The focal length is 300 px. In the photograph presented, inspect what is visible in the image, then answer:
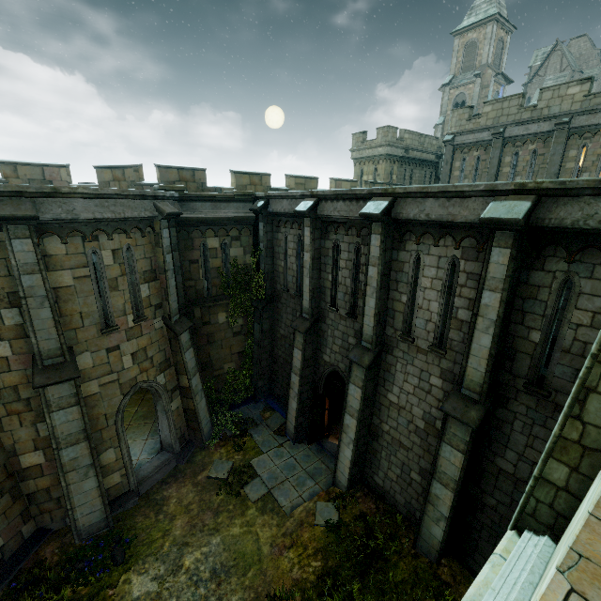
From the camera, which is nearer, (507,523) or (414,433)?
(507,523)

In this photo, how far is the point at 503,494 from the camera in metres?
7.23

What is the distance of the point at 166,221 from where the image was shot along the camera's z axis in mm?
10766

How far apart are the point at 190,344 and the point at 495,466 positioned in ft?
35.3

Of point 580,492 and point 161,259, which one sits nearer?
point 580,492

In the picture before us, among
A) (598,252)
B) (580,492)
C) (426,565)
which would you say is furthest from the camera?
(426,565)

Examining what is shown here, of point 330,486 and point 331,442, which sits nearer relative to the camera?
point 330,486

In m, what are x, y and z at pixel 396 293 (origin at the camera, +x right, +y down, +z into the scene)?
(2.86, -0.21, 8.93)

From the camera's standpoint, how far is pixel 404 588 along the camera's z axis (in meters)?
7.59

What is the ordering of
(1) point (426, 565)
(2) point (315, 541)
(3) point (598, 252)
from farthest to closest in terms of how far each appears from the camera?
(2) point (315, 541)
(1) point (426, 565)
(3) point (598, 252)

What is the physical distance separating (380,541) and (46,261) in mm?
12346

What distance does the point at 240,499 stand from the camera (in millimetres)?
10812

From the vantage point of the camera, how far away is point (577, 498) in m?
3.86

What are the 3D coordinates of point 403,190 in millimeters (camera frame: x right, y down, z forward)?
(2656, -2850, 7762)

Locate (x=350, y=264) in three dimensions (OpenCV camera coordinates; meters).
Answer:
(1.71, -1.23, 10.24)

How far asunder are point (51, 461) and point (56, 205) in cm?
761

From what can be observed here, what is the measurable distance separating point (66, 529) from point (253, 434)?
6.78 metres

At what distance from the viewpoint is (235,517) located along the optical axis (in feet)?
33.4

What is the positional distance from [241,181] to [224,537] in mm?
16088

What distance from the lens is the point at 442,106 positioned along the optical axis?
42.1m

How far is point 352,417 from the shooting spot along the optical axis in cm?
1006

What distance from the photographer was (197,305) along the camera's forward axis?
44.0ft

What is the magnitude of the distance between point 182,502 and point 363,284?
1002 centimetres
